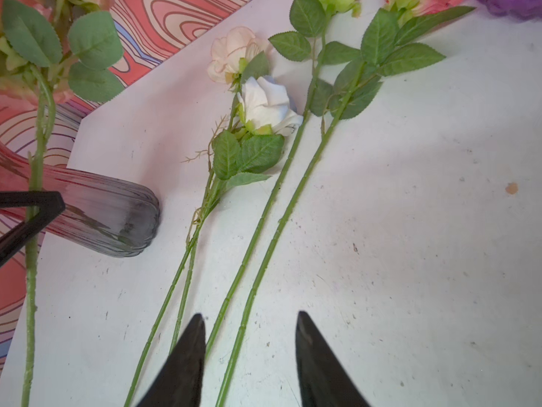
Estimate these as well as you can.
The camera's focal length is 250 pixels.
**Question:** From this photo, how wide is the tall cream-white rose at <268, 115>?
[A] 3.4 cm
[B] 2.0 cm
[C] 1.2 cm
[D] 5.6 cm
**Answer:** D

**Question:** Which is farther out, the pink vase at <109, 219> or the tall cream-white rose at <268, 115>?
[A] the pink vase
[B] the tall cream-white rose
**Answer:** A

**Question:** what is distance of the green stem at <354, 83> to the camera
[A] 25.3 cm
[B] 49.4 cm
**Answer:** A

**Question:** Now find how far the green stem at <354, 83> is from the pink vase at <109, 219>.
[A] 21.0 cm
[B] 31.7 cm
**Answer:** B

